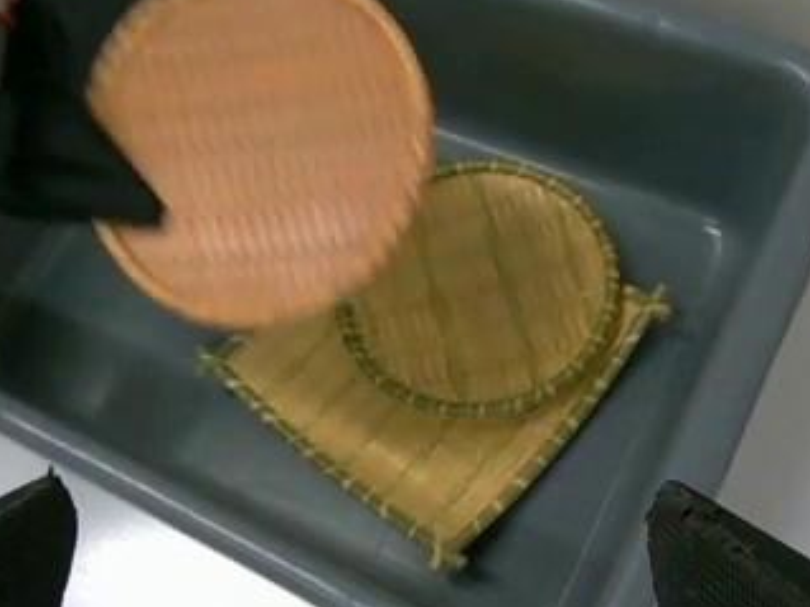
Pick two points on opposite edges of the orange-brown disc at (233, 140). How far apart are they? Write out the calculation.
Actual span: about 15.9 cm
Edges: (115, 140), (430, 140)
Span in pixels = 430 - 115 = 315 px
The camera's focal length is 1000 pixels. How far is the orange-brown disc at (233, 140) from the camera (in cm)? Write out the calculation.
Distance = focal length * actual span / span in pixels = 1000 * 15.9 / 315 = 50.5 cm
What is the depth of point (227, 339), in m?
0.668
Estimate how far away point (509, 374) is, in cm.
61.0
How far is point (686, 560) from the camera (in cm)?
12.8
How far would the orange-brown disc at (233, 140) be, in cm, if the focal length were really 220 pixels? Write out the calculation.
Distance = focal length * actual span / span in pixels = 220 * 15.9 / 315 = 11.1 cm
